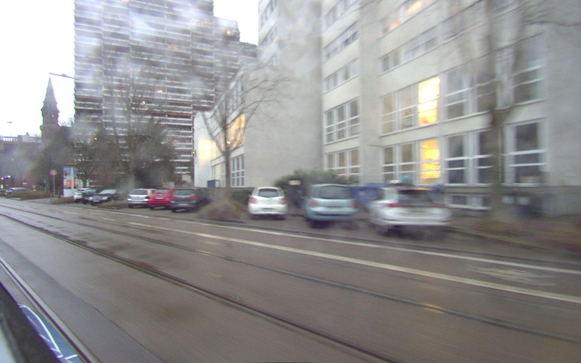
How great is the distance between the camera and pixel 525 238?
7.87 meters

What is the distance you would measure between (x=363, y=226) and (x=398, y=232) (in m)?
3.42

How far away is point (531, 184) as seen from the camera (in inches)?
539

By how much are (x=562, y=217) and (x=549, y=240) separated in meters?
7.94

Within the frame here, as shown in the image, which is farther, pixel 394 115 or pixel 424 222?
pixel 394 115

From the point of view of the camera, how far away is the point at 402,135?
2084 centimetres

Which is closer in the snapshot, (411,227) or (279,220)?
(411,227)

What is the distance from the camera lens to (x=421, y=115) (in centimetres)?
2009

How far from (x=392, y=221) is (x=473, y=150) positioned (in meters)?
11.0

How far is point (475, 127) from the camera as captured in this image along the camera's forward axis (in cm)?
1606

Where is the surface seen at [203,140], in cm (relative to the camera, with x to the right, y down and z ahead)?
(-1170, -550, 4289)

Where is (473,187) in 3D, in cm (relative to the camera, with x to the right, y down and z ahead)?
(1005, 34, 1617)

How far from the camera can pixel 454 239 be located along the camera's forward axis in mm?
8251

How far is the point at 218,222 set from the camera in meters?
12.9

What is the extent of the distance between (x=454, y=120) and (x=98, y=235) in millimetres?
18002

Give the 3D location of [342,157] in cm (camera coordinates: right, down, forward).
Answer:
(564, -220, 3017)

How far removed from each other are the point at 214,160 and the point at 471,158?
101 feet

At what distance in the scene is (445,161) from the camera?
17873 millimetres

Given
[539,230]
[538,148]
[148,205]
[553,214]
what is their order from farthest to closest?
[148,205] → [538,148] → [553,214] → [539,230]

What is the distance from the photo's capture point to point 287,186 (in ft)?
65.4

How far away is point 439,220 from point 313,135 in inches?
850

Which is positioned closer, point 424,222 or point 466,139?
point 424,222

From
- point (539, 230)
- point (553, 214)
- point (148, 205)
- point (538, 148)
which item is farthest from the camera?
point (148, 205)
